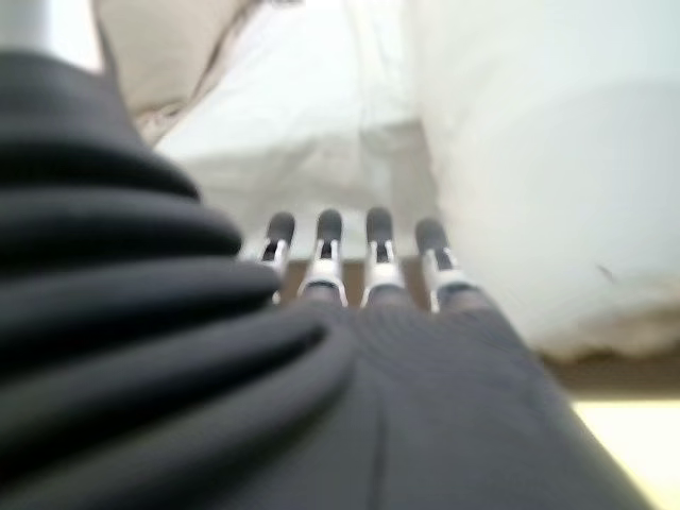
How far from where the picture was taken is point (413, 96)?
27.4 cm

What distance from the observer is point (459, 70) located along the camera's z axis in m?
0.256

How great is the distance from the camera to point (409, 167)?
286mm

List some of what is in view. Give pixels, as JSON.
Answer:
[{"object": "white cloth", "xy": [531, 159]}]

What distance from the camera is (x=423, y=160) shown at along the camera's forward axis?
0.280m

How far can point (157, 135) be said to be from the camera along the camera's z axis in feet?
1.094

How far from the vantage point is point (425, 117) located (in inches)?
10.44

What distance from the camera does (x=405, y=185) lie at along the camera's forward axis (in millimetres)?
295

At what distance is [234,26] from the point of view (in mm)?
509

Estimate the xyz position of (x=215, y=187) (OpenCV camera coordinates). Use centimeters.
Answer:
(-10.4, -7.0, 33.5)
